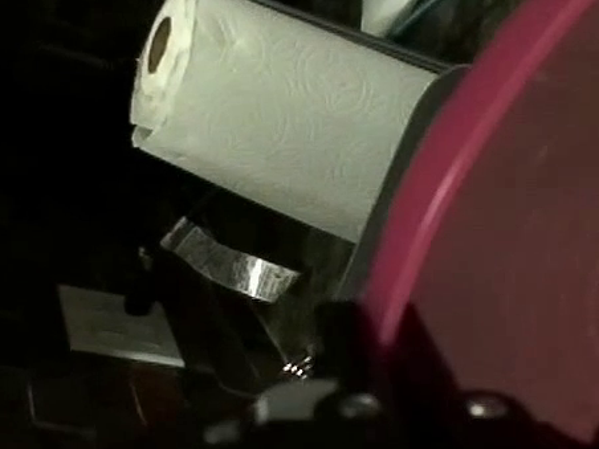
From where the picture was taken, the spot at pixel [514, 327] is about 7.5 inches away.
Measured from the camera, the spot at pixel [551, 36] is 6.1 inches away.
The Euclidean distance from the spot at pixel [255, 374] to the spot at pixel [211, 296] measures 4.6 inches.
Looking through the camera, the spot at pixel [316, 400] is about 5.2 inches away.
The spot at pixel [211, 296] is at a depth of 41.5 inches.
